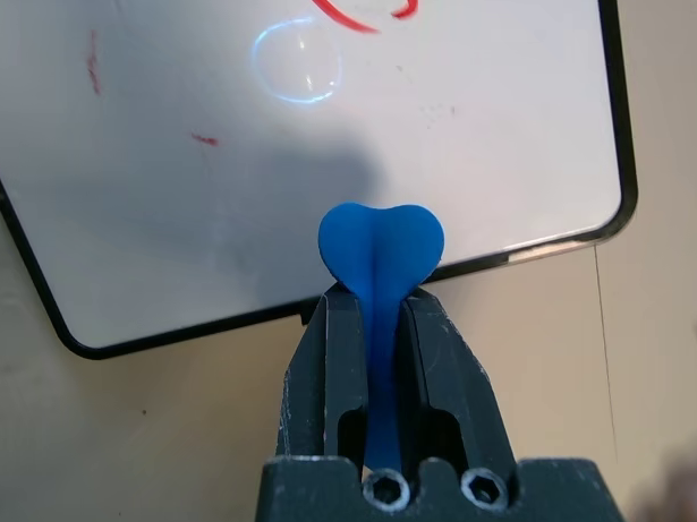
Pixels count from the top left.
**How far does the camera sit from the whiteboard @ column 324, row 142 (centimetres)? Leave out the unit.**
14.4

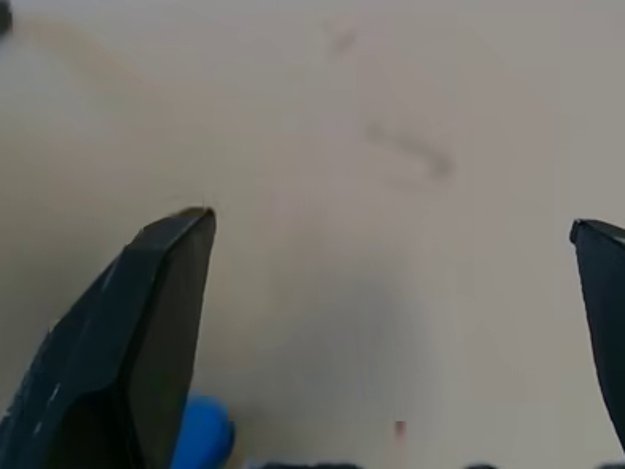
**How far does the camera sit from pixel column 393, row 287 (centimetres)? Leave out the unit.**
18.2

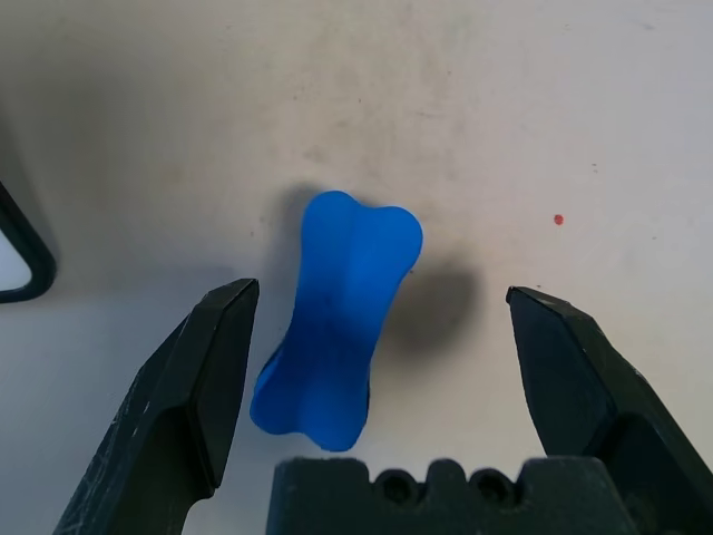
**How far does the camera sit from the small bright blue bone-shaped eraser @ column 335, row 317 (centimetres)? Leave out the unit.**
11.7

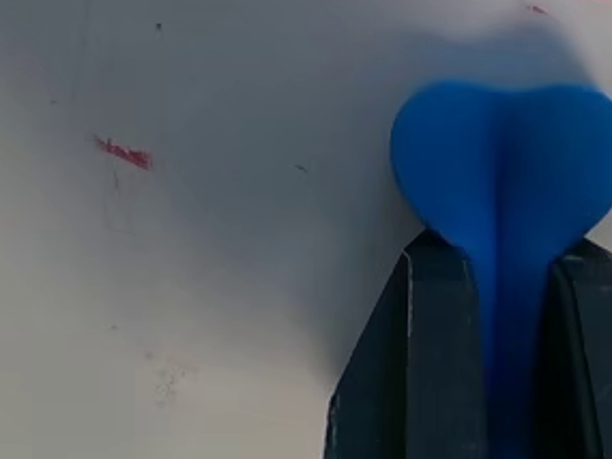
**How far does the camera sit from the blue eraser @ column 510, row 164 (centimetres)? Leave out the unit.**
10.6

